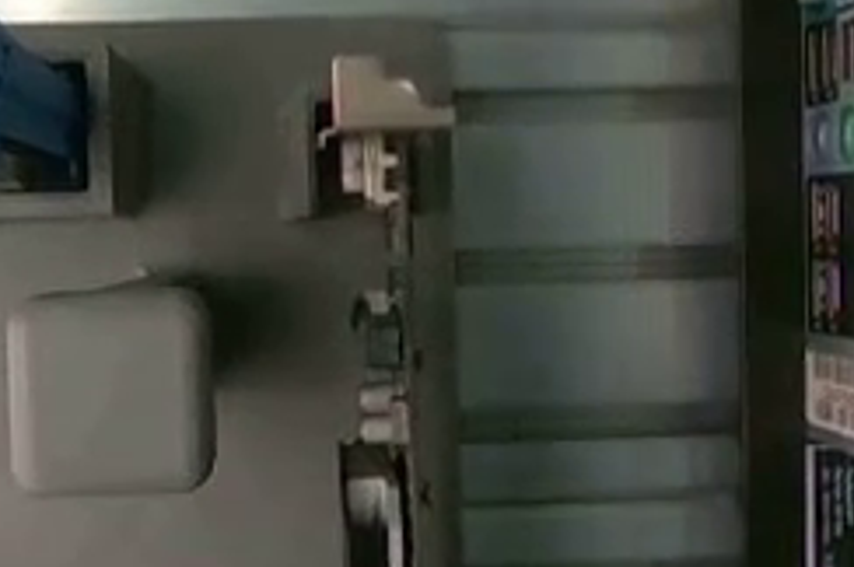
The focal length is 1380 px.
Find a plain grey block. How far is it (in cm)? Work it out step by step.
Location: (106, 362)
Edges: (105, 290), (116, 496)
Span in the image = sqrt((116 - 105)**2 + (496 - 290)**2) = 206 px
Actual span ~ 3.0 cm
Distance from the camera = focal length * actual span / span in the image = 1380 * 3.0 / 206 = 20.1 cm
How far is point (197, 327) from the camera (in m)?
0.199
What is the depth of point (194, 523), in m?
0.339
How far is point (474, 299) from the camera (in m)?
0.344
